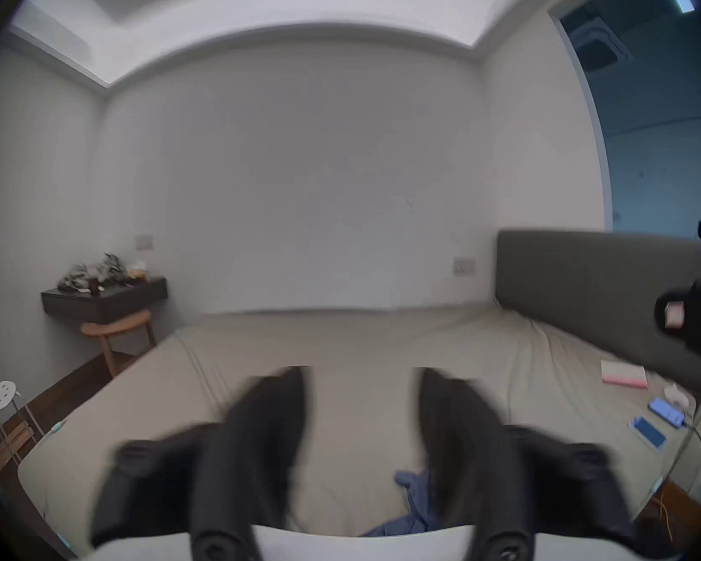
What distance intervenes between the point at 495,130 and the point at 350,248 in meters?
1.373

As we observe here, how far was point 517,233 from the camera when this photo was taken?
122.9 cm

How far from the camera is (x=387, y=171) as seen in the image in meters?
1.350

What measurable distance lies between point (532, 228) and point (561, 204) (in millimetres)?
267

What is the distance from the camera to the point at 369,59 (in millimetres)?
1175

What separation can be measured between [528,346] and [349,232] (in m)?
1.121

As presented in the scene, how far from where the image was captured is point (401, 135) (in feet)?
4.296

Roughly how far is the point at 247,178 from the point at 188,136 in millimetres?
584

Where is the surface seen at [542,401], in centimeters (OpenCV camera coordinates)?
(56.0, 37.3, 50.4)

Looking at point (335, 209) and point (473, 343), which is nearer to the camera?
point (473, 343)

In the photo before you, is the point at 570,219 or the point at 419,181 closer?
the point at 570,219

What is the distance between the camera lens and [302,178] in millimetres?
1317

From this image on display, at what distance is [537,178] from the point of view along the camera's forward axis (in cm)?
105.1

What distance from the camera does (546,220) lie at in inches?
40.91

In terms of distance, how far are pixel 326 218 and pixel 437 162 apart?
80.2 cm

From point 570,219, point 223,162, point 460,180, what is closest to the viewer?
point 570,219

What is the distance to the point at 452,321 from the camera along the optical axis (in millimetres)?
1215

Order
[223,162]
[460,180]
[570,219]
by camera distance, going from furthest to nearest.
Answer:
[460,180] → [223,162] → [570,219]

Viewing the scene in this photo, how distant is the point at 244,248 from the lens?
53.75 inches

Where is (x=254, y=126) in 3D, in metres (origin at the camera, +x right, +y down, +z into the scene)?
(-0.615, -0.943, 1.220)

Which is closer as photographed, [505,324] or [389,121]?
[505,324]

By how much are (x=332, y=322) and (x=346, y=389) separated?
0.590m

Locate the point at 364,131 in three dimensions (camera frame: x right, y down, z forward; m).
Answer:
(0.080, -0.913, 1.288)
